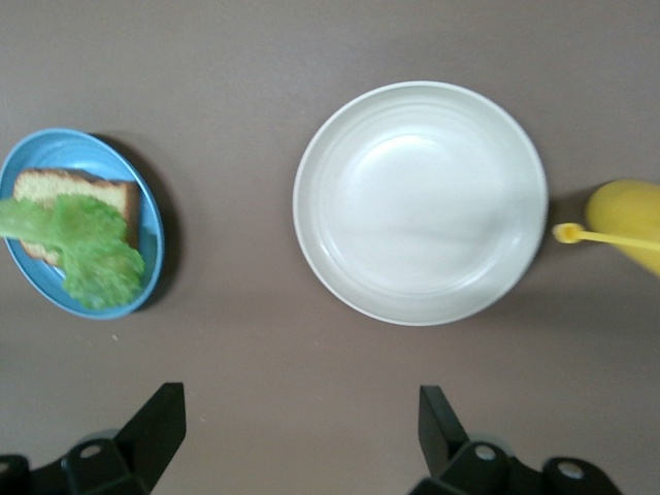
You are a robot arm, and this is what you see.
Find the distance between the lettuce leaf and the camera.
39.3 cm
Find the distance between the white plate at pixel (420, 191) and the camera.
33.3 cm
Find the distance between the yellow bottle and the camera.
25.1 cm
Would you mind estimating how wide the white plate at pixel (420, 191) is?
19.8 cm
